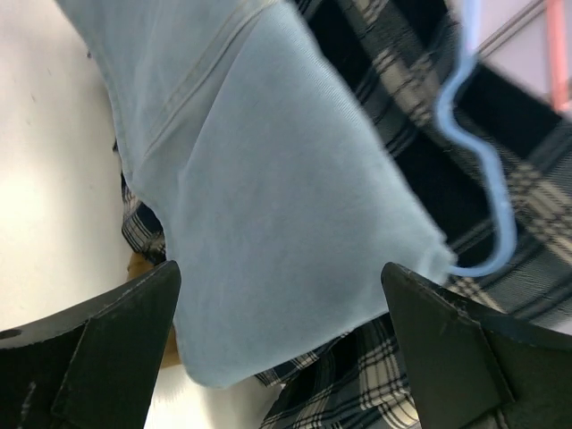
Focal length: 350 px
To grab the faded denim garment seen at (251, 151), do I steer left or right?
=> Left.
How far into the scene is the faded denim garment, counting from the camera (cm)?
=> 21.8 cm.
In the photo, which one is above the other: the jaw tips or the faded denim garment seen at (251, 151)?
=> The faded denim garment seen at (251, 151).
